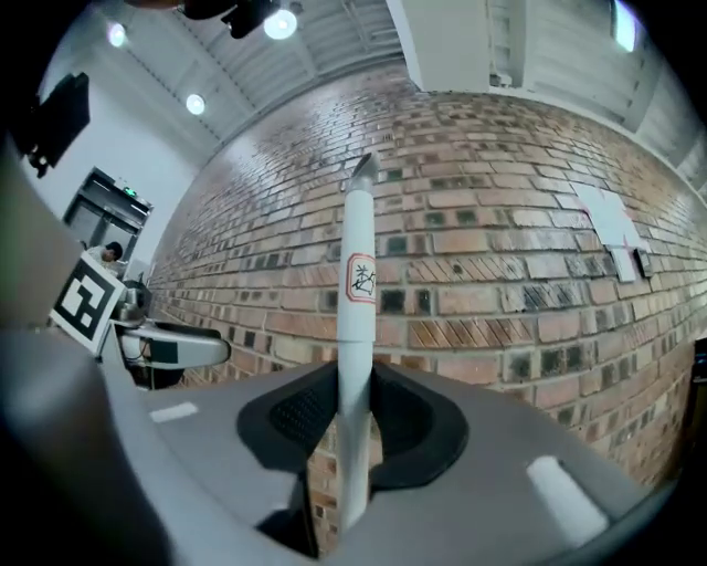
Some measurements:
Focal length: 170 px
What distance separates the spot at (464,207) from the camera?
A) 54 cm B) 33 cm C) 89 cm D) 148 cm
B) 33 cm
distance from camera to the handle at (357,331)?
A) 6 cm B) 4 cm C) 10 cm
C) 10 cm
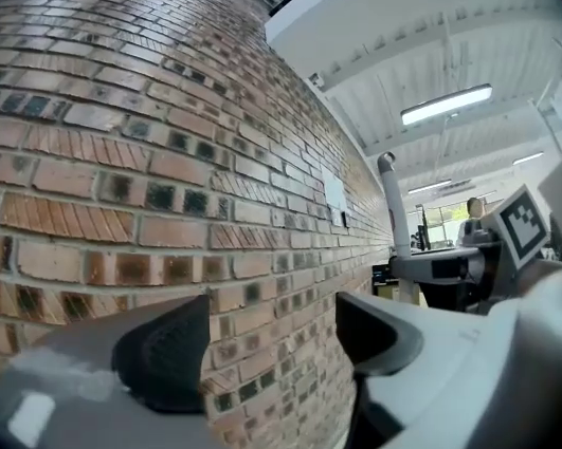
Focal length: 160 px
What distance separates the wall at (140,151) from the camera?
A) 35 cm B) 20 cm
B) 20 cm
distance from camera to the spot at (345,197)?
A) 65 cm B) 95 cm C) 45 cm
B) 95 cm
